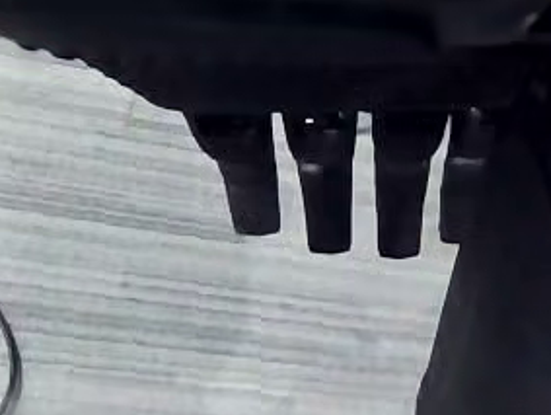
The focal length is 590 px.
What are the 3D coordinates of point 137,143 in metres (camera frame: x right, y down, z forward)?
(-0.144, -0.065, 0.728)

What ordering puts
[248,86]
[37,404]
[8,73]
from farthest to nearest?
[8,73] → [37,404] → [248,86]

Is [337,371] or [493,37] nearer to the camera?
[493,37]

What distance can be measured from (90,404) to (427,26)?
24.34 inches

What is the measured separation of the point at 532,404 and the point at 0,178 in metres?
0.718

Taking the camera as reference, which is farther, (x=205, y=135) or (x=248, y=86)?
(x=205, y=135)

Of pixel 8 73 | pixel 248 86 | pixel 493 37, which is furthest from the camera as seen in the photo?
pixel 8 73

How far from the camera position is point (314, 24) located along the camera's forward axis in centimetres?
5.8

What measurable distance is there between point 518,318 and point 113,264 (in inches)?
25.20

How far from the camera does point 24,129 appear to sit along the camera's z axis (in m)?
0.733

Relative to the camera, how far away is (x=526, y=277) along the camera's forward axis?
0.054m

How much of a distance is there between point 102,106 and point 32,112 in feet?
0.225

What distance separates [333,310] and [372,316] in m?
0.043

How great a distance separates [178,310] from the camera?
2.114 ft

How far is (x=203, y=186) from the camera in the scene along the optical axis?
70.6cm

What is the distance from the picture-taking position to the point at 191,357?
62.4 cm

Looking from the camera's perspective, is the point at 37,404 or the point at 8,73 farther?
the point at 8,73

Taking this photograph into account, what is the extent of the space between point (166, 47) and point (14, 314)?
63.7cm

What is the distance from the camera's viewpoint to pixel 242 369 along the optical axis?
617 mm

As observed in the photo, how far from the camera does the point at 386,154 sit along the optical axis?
135 mm

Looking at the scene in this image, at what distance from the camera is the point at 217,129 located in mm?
129

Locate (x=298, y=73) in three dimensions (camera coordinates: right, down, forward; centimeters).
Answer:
(0.3, -1.5, 7.3)

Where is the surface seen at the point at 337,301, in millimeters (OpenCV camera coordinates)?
(66, 102, 646)
